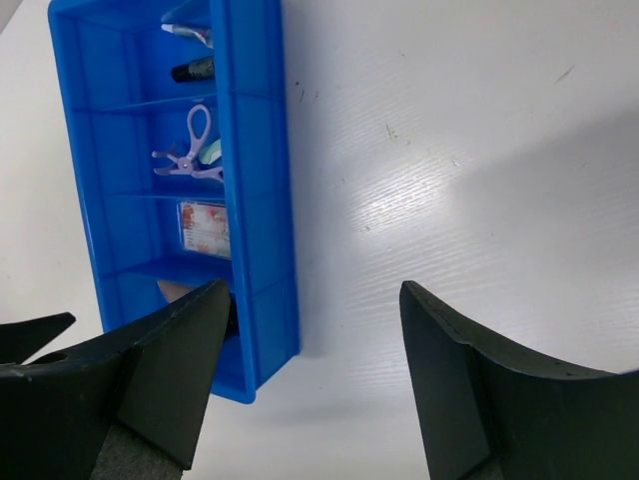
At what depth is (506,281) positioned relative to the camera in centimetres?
29.2

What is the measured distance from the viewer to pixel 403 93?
11.71 inches

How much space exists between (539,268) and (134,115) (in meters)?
0.408

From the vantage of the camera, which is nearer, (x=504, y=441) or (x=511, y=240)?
(x=504, y=441)

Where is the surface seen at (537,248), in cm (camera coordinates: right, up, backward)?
(14.9, -0.8, -27.8)

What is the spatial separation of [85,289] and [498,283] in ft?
1.803

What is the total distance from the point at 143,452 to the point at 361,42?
303mm

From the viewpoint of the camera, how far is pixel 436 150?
0.969 feet

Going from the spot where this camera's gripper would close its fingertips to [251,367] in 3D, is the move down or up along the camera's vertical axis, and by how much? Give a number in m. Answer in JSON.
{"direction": "down", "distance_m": 0.087}

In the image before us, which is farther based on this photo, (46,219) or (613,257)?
(46,219)

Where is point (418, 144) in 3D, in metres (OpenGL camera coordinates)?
(0.069, 0.071, -0.300)

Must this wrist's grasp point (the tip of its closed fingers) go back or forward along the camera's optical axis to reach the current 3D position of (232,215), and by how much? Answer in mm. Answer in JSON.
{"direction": "forward", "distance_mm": 141}

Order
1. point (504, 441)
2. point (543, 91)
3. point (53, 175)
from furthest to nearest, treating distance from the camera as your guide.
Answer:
point (53, 175)
point (543, 91)
point (504, 441)

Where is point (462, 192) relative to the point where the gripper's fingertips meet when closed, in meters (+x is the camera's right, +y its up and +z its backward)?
(0.107, 0.053, -0.144)

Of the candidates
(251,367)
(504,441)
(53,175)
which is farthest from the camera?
(53,175)

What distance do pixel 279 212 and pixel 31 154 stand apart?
44.0 centimetres

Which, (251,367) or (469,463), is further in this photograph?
(251,367)

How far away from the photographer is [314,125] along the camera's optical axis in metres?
0.338

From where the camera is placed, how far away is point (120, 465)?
0.076 metres

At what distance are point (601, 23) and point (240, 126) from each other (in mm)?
242

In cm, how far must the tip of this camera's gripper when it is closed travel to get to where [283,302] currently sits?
21.5

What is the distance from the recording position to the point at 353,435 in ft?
1.287

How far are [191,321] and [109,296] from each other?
35.0 centimetres

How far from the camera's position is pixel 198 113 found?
0.356m

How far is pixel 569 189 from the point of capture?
26.1cm

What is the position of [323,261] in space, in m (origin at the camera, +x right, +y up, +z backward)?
(-0.004, -0.022, -0.363)

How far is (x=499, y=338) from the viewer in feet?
0.295
